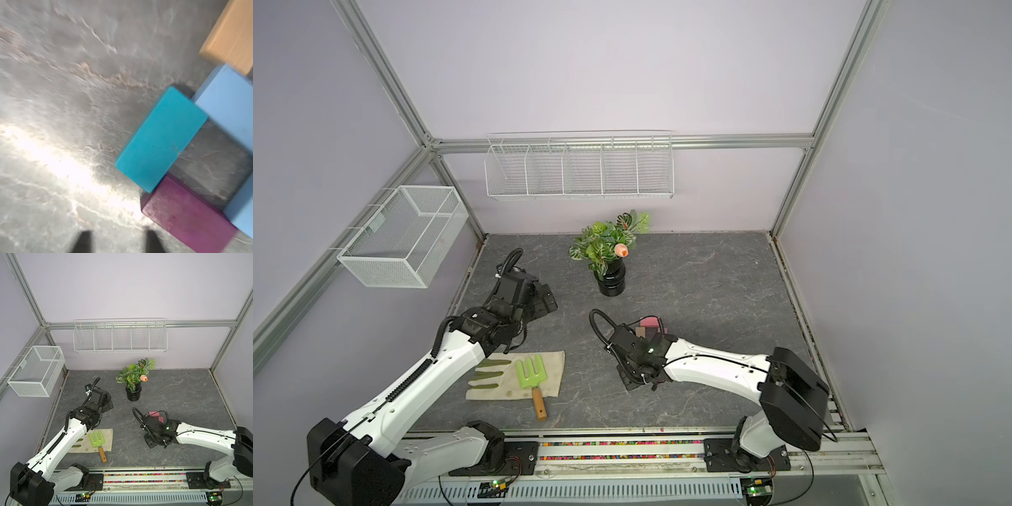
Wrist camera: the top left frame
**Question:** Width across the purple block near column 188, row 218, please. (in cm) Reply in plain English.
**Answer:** A grasp on the purple block near column 188, row 218 requires a jaw opening of about 3 centimetres.

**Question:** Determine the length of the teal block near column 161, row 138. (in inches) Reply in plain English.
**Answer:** Tip to tip, the teal block near column 161, row 138 measures about 2 inches.

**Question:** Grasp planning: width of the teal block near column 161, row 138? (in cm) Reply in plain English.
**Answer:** In reality, the teal block near column 161, row 138 is 3 centimetres wide.

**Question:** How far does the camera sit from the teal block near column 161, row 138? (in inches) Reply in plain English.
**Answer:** The teal block near column 161, row 138 has a depth from the camera of 5 inches.

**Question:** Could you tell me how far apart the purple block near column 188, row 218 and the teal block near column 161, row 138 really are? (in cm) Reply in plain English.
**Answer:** The straight-line distance between the purple block near column 188, row 218 and the teal block near column 161, row 138 is 5 centimetres.

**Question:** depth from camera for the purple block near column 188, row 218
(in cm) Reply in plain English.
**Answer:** The distance from the camera to the purple block near column 188, row 218 is 14 centimetres.

